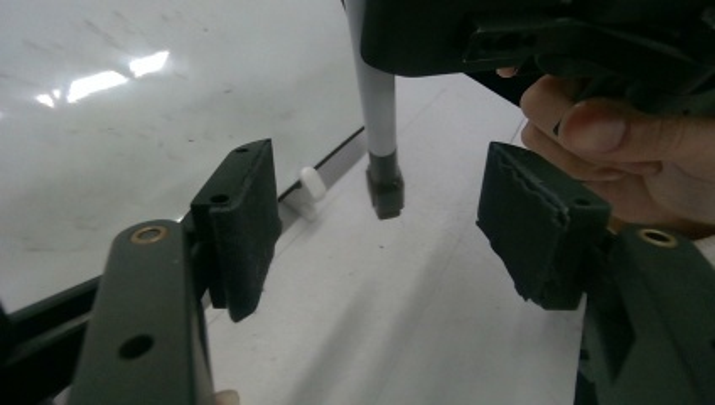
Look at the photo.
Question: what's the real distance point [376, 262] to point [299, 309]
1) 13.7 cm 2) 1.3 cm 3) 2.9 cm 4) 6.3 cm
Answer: 4

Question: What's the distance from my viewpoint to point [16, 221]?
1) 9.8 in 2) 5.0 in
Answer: 2

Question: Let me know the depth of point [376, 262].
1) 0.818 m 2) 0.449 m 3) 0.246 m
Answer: 3

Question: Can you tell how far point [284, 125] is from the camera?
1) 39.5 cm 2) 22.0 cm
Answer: 2

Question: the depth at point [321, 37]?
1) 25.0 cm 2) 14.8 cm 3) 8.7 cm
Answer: 1

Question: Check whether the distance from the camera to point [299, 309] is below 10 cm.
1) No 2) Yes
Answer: 1

